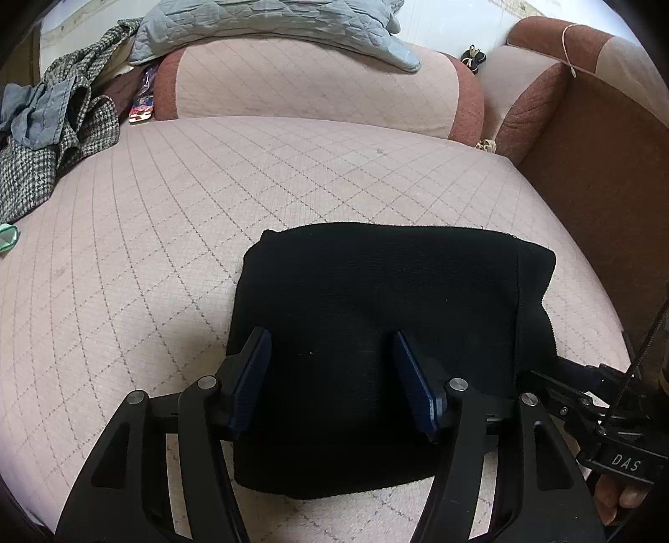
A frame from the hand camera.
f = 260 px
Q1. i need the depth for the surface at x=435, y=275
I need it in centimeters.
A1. 12.8

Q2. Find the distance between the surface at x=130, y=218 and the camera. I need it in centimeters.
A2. 20.1

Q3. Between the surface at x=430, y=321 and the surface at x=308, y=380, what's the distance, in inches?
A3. 2.5

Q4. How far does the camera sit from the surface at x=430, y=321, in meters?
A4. 0.119

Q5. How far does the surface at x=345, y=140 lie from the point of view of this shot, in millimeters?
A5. 357

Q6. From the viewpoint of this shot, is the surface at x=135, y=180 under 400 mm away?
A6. Yes

